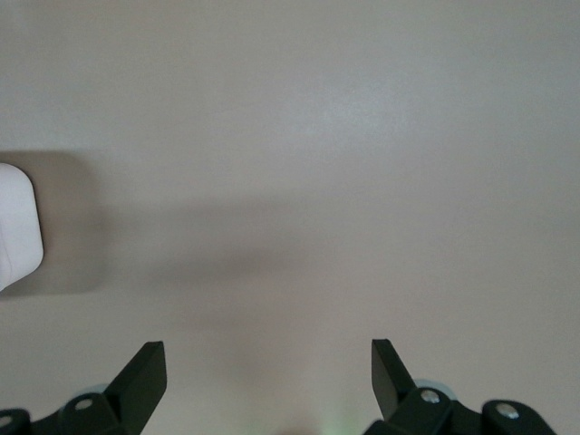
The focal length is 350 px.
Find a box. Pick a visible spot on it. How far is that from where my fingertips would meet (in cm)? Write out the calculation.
Where the fingertips would meet: at (269, 346), depth ≈ 16.4 cm
Box: at (16, 227), depth ≈ 53.8 cm
Ahead = object depth - fingertip depth = 53.8 - 16.4 = 37.4 cm
Right of the fingertips ≈ -41.6 cm
Down from the fingertips ≈ -4.7 cm
Straight-line distance = √(ahead² + right² + down²) = √(37.4² + (-41.6)² + (-4.7)²) = 56.1 cm
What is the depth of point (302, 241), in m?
0.613
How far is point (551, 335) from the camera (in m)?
0.641
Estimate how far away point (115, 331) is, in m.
0.651
